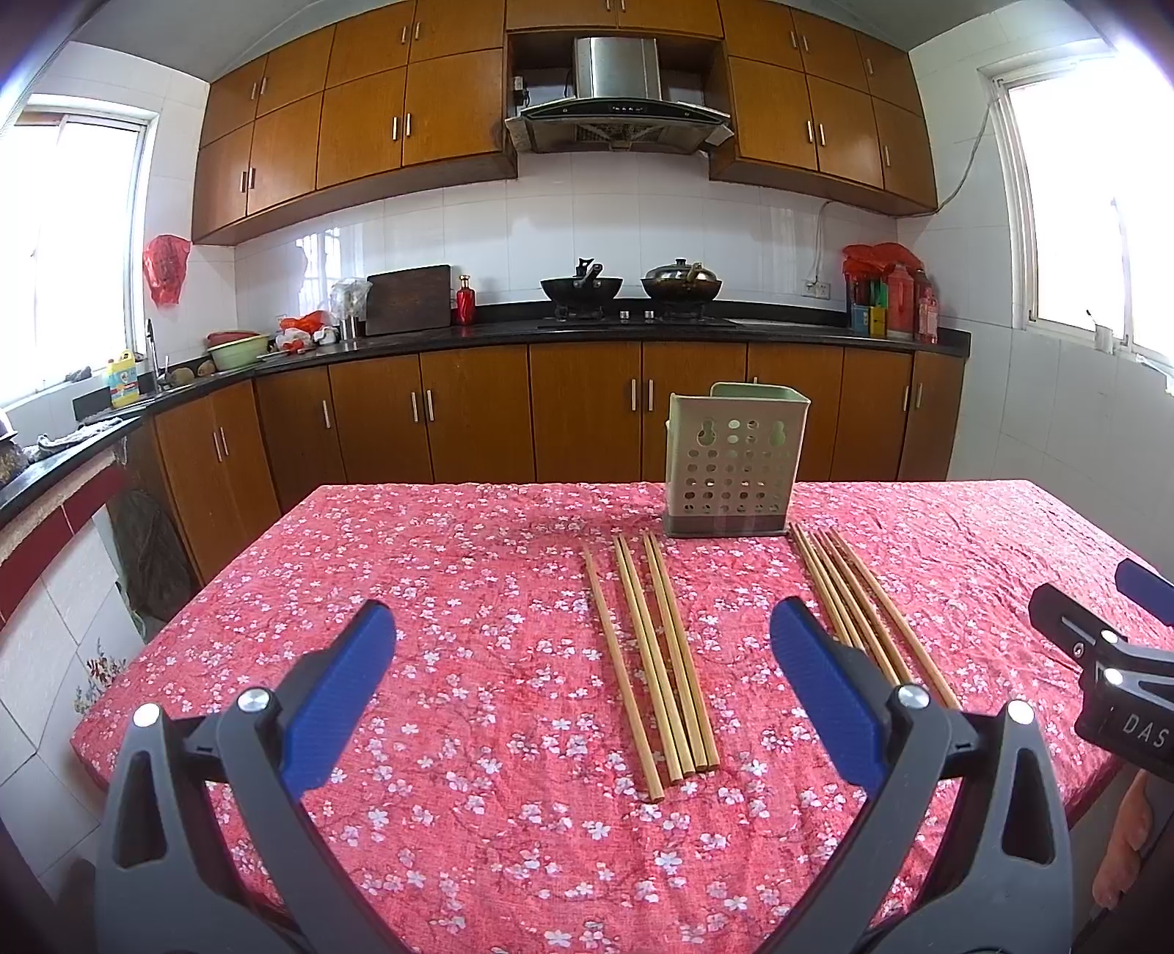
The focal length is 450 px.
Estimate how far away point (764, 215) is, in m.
1.74
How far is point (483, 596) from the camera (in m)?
0.35
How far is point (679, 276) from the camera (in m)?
1.53
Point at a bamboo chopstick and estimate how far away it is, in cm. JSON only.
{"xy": [601, 604], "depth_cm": 33.5}
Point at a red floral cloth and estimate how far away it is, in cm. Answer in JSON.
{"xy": [483, 806], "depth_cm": 17.9}
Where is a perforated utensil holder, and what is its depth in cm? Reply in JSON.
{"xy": [735, 442], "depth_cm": 39.4}
